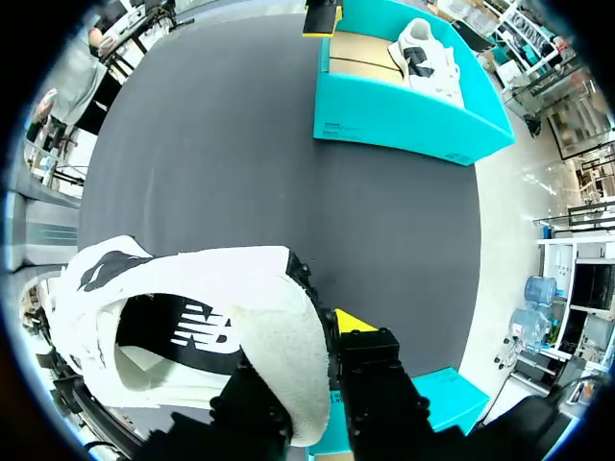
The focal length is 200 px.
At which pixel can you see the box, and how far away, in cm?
[404, 107], 18.2 cm

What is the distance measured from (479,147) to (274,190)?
0.331 meters

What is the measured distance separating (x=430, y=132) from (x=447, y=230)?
0.166 m

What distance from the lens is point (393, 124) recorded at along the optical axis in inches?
8.82

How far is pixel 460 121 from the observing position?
0.179m

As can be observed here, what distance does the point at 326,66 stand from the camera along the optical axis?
14.5cm

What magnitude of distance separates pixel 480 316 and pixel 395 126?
39.8 cm

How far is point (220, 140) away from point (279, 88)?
5.47 inches

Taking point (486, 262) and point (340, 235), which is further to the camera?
point (486, 262)

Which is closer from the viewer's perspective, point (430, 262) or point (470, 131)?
point (470, 131)

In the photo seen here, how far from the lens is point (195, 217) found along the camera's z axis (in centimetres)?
26.6

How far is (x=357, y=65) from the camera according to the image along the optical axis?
0.963 feet

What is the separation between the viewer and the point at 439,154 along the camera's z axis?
0.929 feet

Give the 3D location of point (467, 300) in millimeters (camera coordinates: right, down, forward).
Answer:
(279, 121, 297)

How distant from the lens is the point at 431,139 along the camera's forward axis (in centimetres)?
24.3

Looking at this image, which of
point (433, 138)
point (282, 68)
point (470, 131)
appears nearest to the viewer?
point (470, 131)

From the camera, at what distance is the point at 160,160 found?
0.263 m

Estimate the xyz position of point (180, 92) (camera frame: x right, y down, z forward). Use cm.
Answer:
(-30.3, -31.0, 26.9)
